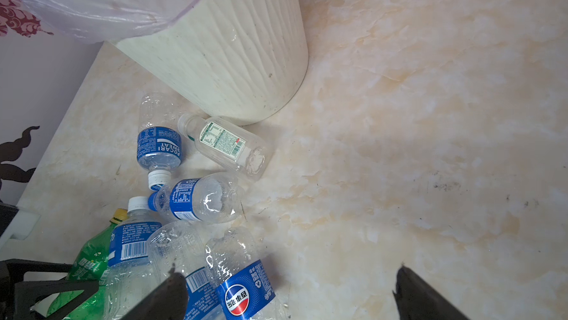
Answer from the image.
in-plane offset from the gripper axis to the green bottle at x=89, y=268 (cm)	left: 28; down: 18
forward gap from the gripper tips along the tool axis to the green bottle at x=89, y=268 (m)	0.14
